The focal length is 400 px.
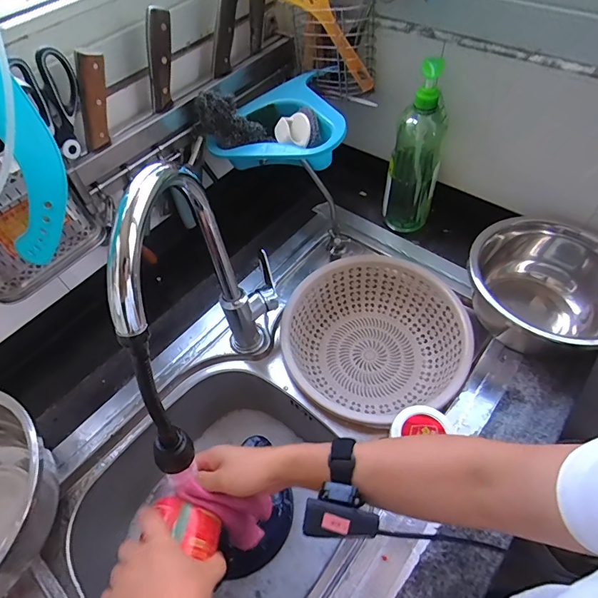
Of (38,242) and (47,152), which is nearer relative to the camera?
(47,152)

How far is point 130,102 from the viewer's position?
620 mm

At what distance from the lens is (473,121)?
776 mm

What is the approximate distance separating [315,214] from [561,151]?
18.75 inches

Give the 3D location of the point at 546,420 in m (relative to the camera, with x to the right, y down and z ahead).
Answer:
(0.355, 0.175, 0.573)

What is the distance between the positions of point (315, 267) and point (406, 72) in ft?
1.329

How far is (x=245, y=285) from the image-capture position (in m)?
0.762

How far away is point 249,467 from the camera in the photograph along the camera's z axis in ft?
1.417

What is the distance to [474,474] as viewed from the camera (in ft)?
1.157

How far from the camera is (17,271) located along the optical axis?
1.642 ft

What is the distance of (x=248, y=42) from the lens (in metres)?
0.726

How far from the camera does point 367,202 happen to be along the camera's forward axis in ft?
2.850

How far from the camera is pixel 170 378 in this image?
63.9cm

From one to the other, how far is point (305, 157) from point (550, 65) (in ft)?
1.256

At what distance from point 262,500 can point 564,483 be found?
332mm

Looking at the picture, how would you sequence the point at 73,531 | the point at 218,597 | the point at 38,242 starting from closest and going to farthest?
1. the point at 38,242
2. the point at 73,531
3. the point at 218,597

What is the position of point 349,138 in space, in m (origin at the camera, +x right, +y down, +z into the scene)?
(0.109, -0.349, 0.866)

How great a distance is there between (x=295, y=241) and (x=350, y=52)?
34.8 centimetres

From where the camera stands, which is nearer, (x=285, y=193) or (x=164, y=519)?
(x=164, y=519)

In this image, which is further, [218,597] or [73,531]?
[218,597]

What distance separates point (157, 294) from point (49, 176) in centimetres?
40.9

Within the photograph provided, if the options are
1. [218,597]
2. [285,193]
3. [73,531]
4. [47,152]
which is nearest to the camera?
[47,152]

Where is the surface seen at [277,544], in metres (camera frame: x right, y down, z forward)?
(-0.030, 0.356, 0.578)
